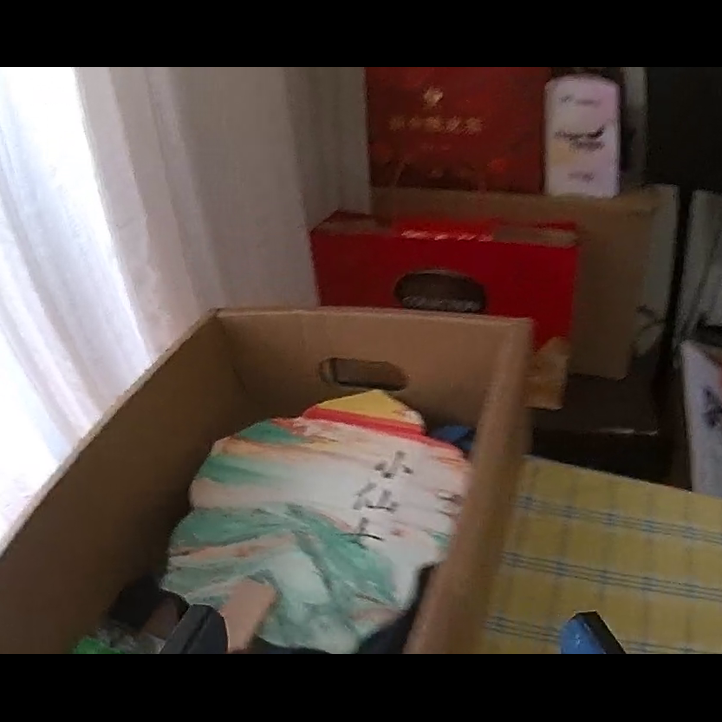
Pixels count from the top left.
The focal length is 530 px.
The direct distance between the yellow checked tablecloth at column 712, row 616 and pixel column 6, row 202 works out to 54.0 cm.
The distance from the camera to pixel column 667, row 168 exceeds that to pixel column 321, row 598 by 37.5 cm.
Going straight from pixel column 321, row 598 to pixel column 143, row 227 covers 27.7 cm.
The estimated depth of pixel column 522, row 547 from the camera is 31.0 cm.
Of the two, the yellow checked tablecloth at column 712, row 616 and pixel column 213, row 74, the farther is pixel column 213, row 74.
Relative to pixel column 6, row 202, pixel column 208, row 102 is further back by 9.4 cm.
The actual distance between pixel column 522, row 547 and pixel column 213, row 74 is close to 43.8 cm.
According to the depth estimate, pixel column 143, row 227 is 35.3 cm from the camera.
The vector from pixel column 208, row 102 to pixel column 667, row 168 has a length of 60.4 cm.
